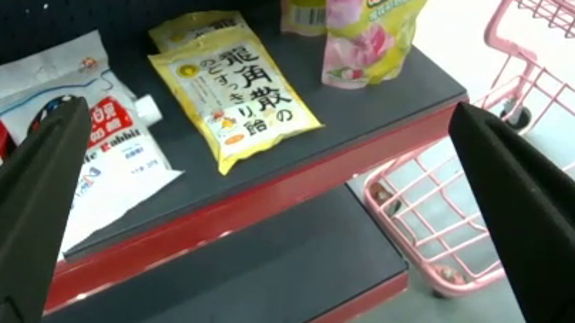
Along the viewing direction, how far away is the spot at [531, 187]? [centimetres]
It's about 10.2cm away.
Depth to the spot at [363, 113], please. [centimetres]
Roughly 57.5cm from the viewpoint.
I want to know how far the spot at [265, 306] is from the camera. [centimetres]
The camera is 81.7cm from the spot at [265, 306].
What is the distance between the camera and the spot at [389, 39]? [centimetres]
It's 56.2cm away.
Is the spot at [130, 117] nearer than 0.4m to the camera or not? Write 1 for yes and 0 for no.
0
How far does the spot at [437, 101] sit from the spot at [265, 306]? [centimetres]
Estimated: 44.9cm.
